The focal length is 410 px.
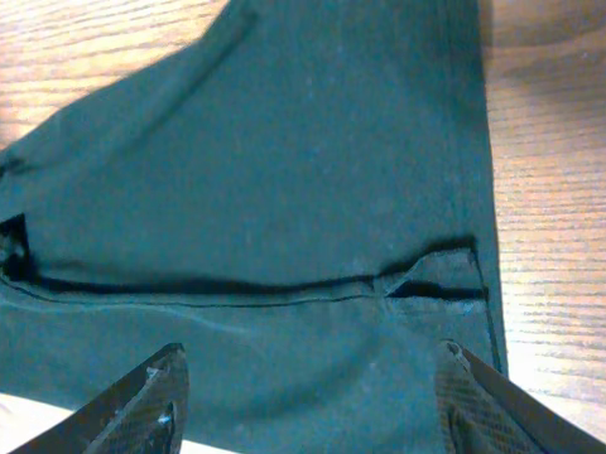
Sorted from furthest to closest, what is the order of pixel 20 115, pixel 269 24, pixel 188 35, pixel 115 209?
pixel 20 115 > pixel 115 209 > pixel 188 35 > pixel 269 24

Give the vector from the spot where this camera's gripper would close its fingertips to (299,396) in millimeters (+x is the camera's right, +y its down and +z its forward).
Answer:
(-3, 75, 169)

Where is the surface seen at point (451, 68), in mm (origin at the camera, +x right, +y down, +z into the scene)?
(77, -82, 210)

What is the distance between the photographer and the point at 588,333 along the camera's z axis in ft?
0.643

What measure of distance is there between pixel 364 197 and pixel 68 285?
0.262 meters

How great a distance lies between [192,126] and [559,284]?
23.7 cm

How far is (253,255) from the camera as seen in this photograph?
268 millimetres

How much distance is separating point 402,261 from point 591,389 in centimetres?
11.0

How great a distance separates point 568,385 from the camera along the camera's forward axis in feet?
0.661

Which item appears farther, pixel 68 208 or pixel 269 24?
pixel 68 208

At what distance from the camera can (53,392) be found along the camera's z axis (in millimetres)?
363

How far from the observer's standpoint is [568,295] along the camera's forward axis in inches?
7.80

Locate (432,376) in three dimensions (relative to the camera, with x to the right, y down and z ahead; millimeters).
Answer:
(73, 84, 229)

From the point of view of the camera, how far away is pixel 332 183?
0.242 metres

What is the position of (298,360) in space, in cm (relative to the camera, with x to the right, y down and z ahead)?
(-0.3, 8.5, 26.2)

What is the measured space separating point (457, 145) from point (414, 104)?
3.2 cm

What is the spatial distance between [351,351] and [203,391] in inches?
4.71

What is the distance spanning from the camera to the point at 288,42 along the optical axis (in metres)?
0.245

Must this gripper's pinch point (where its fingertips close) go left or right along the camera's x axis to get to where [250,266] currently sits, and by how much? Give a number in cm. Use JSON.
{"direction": "left", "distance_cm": 3.5}

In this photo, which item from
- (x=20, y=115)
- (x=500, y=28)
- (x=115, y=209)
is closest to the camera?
(x=500, y=28)

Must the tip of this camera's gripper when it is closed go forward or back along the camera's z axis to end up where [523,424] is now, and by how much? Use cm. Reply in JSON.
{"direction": "back", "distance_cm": 3.6}

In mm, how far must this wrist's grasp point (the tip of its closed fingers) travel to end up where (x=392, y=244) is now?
147

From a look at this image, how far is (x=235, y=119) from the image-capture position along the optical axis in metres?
0.264

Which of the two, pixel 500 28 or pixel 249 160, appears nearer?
pixel 500 28

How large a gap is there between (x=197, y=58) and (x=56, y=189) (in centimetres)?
17.0

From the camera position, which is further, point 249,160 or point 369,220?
point 249,160

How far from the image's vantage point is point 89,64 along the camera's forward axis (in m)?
0.311
